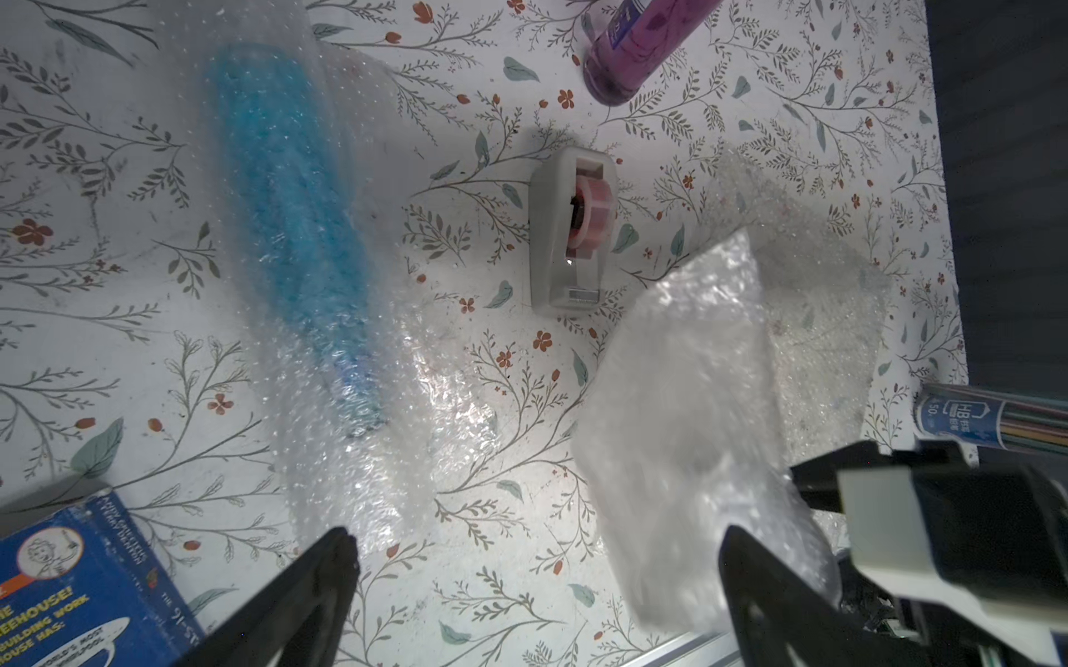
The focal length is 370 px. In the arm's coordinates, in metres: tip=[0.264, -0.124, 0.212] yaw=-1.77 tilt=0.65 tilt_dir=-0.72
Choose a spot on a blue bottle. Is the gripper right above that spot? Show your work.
Blue bottle: pixel (295, 231)
Spot straight below the gripper: (441, 428)
Error right in the picture ≈ -0.085 m
Error up in the picture ≈ 0.111 m
Picture right, in the arm's axes = (cos(yaw), sin(yaw)) = (cos(-1.77), sin(-1.77)) = (-0.198, -0.980)
Picture up, in the arm's axes = (-sin(yaw), cos(yaw)) = (0.980, -0.198)
Move = error right × picture right + error up × picture up = -0.085 × (-0.198, -0.980) + 0.111 × (0.980, -0.198) = (0.126, 0.061) m
Target = tip + move = (0.264, -0.124) + (0.126, 0.061) = (0.390, -0.063) m
Distance to move = √(0.126² + 0.061²) = 0.140 m
Lined up (within 0.02 m)? 0.140 ≥ 0.02, so no
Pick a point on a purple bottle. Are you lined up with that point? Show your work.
Purple bottle: pixel (630, 51)
Spot straight below the gripper: (441, 428)
Error right in the picture ≈ 0.132 m
Error up in the picture ≈ 0.268 m
Picture right, in the arm's axes = (cos(yaw), sin(yaw)) = (cos(-1.77), sin(-1.77)) = (-0.198, -0.980)
Picture up, in the arm's axes = (-sin(yaw), cos(yaw)) = (0.980, -0.198)
Move = error right × picture right + error up × picture up = 0.132 × (-0.198, -0.980) + 0.268 × (0.980, -0.198) = (0.237, -0.182) m
Target = tip + move = (0.264, -0.124) + (0.237, -0.182) = (0.501, -0.306) m
Distance to move = √(0.237² + (-0.182)²) = 0.299 m
Lined up (within 0.02 m)? 0.299 ≥ 0.02, so no
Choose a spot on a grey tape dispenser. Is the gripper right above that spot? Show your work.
Grey tape dispenser: pixel (569, 231)
Spot straight below the gripper: (441, 428)
Error right in the picture ≈ 0.087 m
Error up in the picture ≈ 0.137 m
Picture right, in the arm's axes = (cos(yaw), sin(yaw)) = (cos(-1.77), sin(-1.77)) = (-0.198, -0.980)
Picture up, in the arm's axes = (-sin(yaw), cos(yaw)) = (0.980, -0.198)
Move = error right × picture right + error up × picture up = 0.087 × (-0.198, -0.980) + 0.137 × (0.980, -0.198) = (0.117, -0.112) m
Target = tip + move = (0.264, -0.124) + (0.117, -0.112) = (0.381, -0.236) m
Distance to move = √(0.117² + (-0.112)²) = 0.162 m
Lined up (within 0.02 m)? 0.162 ≥ 0.02, so no
